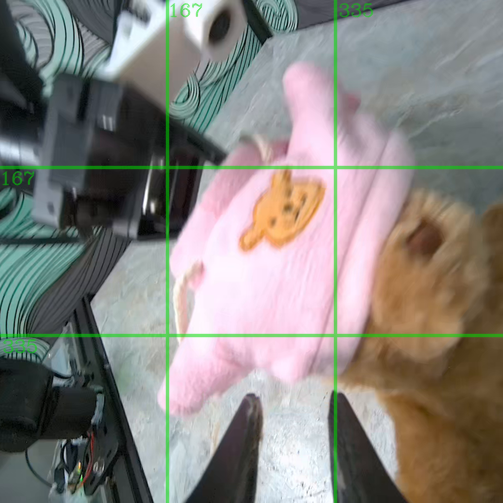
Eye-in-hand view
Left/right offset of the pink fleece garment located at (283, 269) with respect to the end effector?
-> left by 0.2 centimetres
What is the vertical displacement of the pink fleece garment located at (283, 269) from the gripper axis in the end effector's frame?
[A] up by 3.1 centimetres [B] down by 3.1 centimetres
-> A
